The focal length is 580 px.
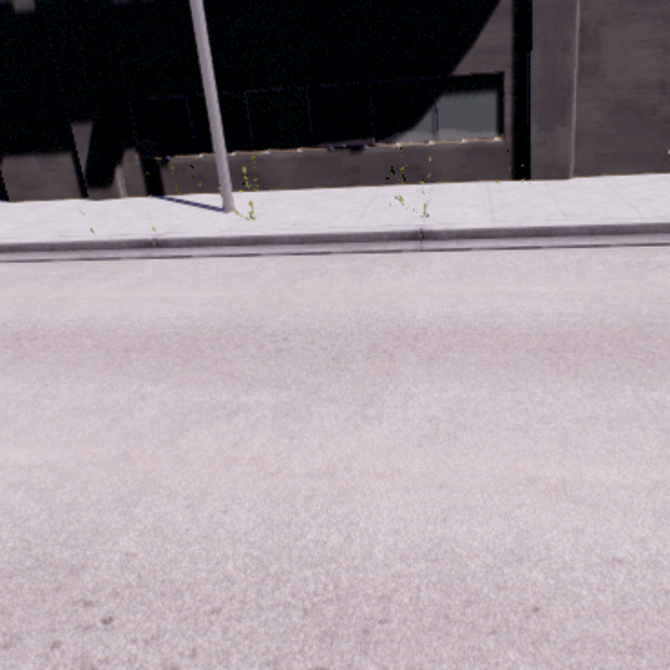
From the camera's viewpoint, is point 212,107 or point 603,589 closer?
point 603,589

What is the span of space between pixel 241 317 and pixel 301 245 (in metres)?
2.96

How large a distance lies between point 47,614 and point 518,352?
183 inches

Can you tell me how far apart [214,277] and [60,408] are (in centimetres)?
371

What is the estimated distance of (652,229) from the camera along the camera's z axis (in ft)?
29.6

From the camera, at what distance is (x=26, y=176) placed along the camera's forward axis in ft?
50.6

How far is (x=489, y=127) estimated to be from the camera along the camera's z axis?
41.2ft

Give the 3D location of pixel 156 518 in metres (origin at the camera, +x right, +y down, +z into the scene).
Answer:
(-1.29, 1.31, 4.60)

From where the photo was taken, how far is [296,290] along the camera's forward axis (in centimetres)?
857

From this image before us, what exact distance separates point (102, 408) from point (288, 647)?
11.4ft

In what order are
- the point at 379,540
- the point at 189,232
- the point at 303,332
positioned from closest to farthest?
the point at 379,540 < the point at 303,332 < the point at 189,232

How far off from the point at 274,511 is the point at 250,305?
4167mm

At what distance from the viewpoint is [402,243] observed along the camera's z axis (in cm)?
990

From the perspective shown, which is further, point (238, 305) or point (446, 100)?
point (446, 100)

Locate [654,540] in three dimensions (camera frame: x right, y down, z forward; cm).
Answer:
(210, 131, 382)

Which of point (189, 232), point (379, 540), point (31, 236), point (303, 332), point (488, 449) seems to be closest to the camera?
point (379, 540)

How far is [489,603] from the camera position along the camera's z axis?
11.8 ft

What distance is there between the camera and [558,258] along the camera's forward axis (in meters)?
8.70

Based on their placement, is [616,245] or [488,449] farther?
[616,245]

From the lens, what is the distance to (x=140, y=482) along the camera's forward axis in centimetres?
501

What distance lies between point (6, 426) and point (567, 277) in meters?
6.95

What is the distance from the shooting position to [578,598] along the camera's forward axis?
139 inches

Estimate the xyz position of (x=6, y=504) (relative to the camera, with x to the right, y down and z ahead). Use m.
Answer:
(-2.56, 1.28, 4.97)
